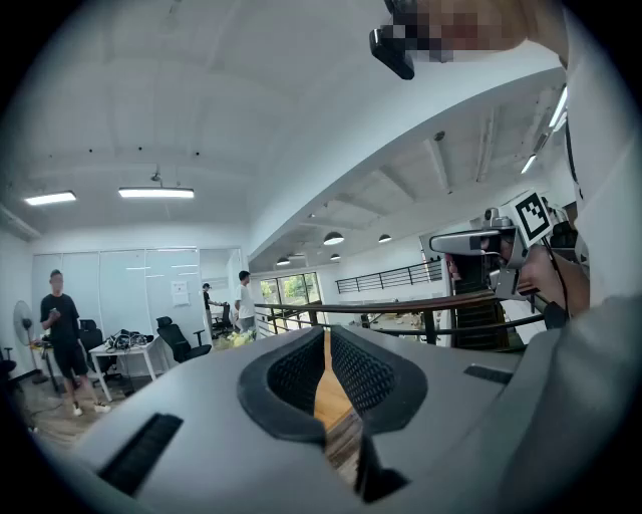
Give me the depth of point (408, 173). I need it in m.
Approx. 3.938 m
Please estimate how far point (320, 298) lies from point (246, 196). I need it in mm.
Approx. 6618 mm
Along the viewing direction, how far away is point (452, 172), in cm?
Approx. 353.3 cm
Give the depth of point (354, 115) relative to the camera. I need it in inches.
Approx. 46.4 in
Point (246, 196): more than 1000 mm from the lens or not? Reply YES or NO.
YES
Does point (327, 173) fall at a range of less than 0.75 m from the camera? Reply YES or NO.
NO
